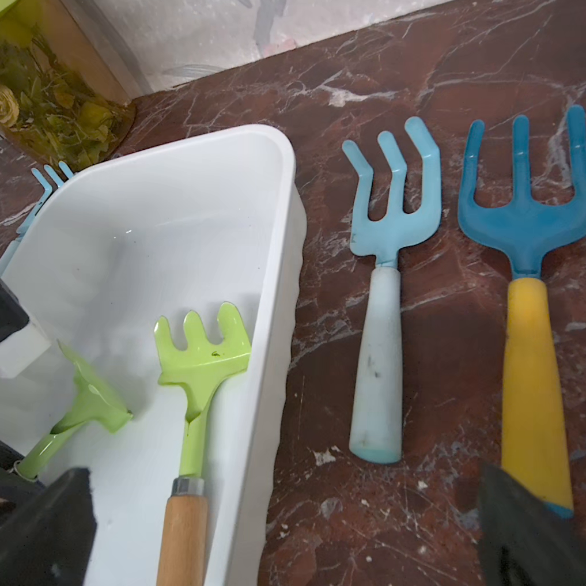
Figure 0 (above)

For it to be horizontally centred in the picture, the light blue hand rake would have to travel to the left.
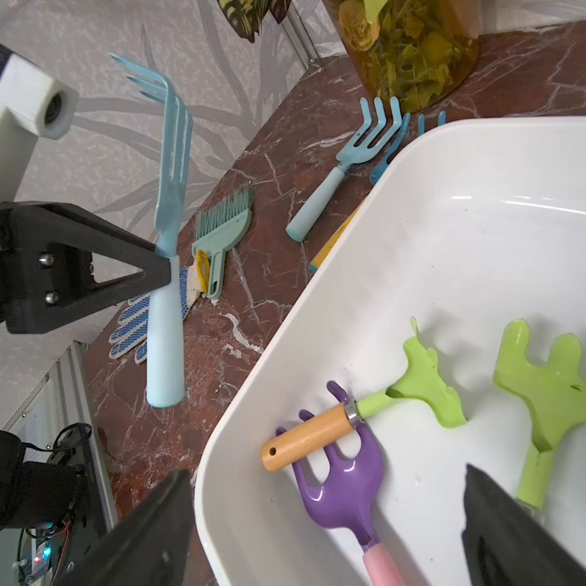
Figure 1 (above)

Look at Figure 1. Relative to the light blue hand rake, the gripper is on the right.
